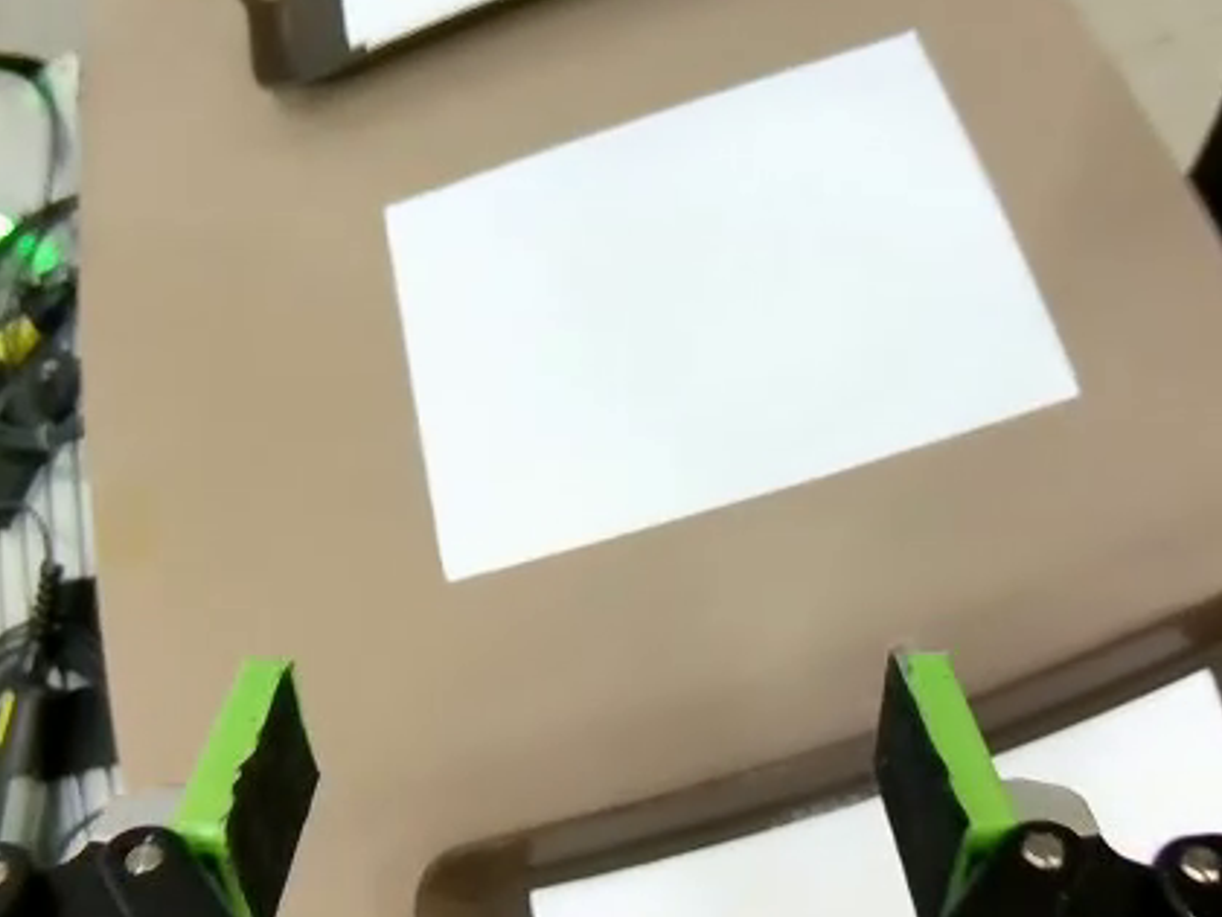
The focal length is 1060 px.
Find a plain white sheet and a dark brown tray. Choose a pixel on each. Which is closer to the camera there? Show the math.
Plain white sheet: at (752, 292), depth ≈ 42.6 cm
Dark brown tray: at (295, 10), depth ≈ 56.7 cm
Comparison: 42.6 < 56.7
Answer: plain white sheet
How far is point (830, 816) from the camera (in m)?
0.354
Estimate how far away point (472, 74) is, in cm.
51.0
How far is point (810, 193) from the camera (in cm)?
43.0
